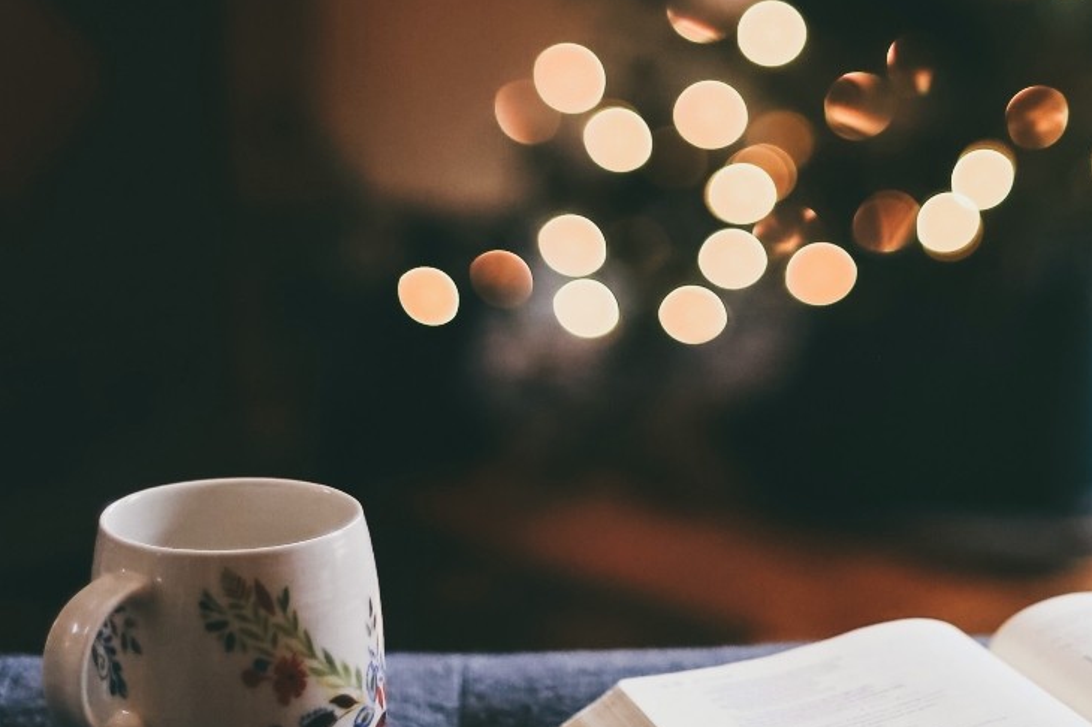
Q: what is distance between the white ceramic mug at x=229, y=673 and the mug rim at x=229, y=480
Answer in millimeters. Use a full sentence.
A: The estimated distance from the mug rim at x=229, y=480 to the white ceramic mug at x=229, y=673 is 89 mm.
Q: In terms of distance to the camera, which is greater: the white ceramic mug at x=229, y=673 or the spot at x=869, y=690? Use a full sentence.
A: Ranking the white ceramic mug at x=229, y=673 and the spot at x=869, y=690 by depth, the farther comes out as the spot at x=869, y=690.
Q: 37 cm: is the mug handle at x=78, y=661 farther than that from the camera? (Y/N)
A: Y.
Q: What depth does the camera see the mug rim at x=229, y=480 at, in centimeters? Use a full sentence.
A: The camera sees the mug rim at x=229, y=480 at a depth of 72.2 cm.
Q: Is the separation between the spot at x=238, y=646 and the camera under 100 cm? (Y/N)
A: Y.
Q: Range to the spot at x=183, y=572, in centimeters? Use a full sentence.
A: In camera coordinates, the spot at x=183, y=572 has a depth of 64.6 cm.
